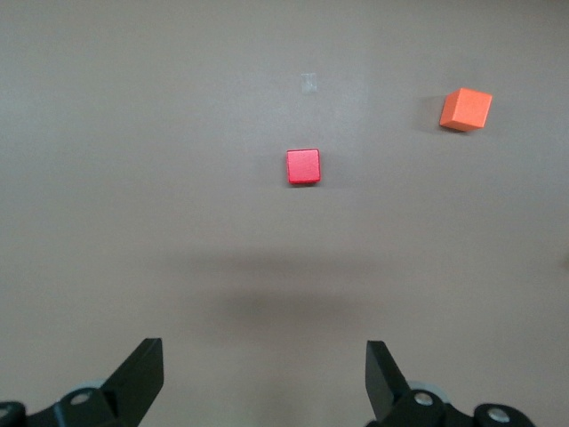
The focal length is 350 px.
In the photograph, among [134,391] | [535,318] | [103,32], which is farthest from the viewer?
[535,318]

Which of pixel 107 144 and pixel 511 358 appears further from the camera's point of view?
pixel 511 358

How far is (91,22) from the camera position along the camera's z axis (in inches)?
21.30

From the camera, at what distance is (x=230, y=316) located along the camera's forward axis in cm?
60.0

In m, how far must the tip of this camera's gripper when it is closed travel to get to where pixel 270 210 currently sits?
0.42

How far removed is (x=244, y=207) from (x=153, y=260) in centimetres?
18.2

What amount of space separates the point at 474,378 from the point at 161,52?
0.77m

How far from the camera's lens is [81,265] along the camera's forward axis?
0.59 meters

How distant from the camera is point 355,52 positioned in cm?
54.2

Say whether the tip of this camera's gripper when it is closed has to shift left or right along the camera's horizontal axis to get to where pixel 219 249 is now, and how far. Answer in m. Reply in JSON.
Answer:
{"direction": "left", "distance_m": 0.105}

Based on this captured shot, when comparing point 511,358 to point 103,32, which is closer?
point 103,32

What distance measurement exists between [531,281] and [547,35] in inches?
15.65

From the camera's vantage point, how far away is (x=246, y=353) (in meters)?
0.61

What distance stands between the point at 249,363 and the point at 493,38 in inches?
26.44

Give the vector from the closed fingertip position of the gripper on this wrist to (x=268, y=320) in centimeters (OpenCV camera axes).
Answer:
(-2.2, 11.8, 43.6)

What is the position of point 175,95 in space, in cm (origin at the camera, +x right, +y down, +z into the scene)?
(-18.0, -19.6, 55.4)

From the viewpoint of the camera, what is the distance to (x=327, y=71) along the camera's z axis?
1.792ft

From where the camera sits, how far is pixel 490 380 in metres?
0.61

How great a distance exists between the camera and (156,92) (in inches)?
21.80

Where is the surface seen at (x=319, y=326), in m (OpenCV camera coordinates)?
(0.057, 0.191, 0.601)

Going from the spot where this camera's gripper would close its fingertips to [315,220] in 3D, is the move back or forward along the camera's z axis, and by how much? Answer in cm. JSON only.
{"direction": "forward", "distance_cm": 41.3}

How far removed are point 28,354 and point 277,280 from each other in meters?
0.47

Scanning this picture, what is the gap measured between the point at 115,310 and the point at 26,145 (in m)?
0.32

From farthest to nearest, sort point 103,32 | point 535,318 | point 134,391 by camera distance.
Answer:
point 535,318 > point 103,32 > point 134,391

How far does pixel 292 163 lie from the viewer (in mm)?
519

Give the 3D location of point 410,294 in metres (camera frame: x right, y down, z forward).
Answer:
(0.212, 0.132, 0.591)
